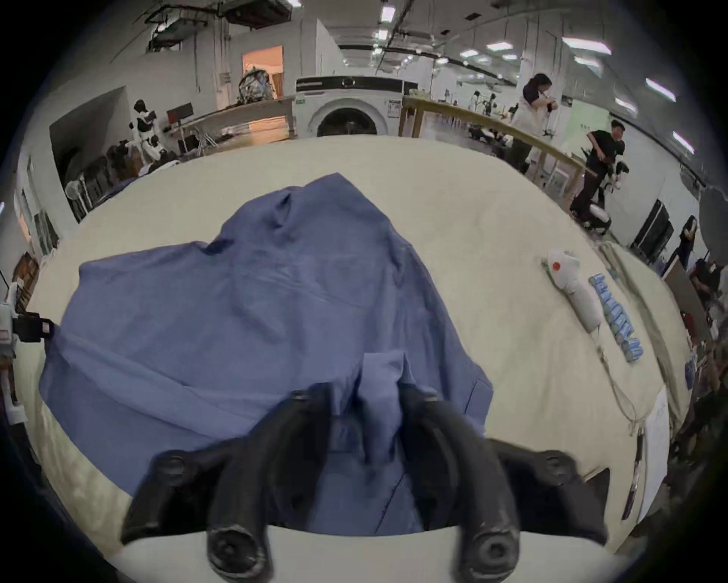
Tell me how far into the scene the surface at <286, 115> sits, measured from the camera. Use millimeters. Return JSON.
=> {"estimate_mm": 1050}
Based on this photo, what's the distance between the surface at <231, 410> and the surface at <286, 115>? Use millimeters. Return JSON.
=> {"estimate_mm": 1612}
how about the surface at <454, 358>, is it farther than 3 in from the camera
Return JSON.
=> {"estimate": true}
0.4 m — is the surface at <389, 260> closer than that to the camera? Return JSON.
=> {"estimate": true}
